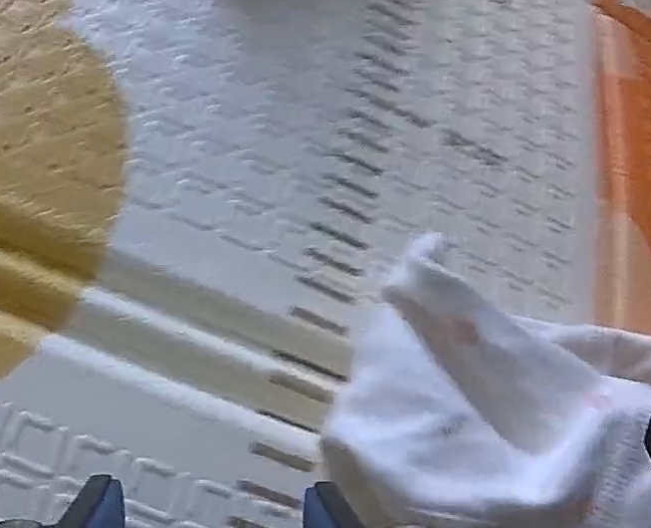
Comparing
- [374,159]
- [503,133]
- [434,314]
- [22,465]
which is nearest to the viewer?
[22,465]

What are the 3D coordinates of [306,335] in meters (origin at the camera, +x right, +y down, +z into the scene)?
(-0.006, 0.022, 0.233)

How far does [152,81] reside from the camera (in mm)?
254

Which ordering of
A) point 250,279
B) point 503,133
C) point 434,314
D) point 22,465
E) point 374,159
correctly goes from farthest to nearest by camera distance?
1. point 503,133
2. point 374,159
3. point 250,279
4. point 434,314
5. point 22,465

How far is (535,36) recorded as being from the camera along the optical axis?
1.179 ft

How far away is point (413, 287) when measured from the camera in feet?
0.69

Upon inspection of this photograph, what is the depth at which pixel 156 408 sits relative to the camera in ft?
0.67

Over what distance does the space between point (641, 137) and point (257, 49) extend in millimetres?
207

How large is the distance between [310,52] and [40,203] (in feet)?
0.41

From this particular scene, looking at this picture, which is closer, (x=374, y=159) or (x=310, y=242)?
(x=310, y=242)

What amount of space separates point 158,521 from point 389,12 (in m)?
0.23

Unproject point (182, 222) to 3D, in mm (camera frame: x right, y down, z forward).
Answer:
(-45, -13, 233)

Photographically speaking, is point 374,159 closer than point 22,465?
No

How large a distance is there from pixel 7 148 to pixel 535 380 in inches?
6.95

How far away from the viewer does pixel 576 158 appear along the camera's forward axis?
12.89 inches

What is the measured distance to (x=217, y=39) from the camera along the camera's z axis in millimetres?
274

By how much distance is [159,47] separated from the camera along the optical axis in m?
0.26

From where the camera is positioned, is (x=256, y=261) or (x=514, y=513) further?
(x=256, y=261)

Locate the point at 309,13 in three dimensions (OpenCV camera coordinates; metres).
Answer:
(-0.004, -0.104, 0.299)

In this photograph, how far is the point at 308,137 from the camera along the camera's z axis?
269mm

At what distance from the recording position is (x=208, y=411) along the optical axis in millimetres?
209

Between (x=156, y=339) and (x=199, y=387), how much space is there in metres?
0.02

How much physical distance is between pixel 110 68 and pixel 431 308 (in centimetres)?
13.8
